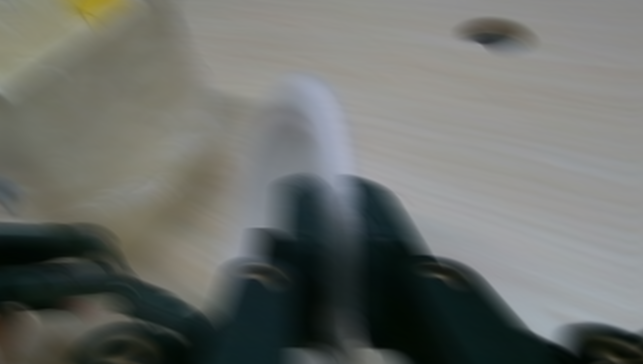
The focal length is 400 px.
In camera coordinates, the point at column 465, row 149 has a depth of 0.294 m.
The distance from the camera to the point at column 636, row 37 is 0.343 m.
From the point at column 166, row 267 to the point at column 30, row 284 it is 0.113 m.
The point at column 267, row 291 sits 0.066 m from the camera.
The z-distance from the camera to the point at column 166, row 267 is 0.270 m.
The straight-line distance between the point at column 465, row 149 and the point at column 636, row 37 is 0.188 m.
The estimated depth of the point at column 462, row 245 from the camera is 0.240 m.
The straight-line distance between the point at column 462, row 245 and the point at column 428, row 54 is 0.214 m.
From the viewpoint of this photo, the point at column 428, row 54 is 0.383 m away.
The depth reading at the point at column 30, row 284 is 0.160 m.
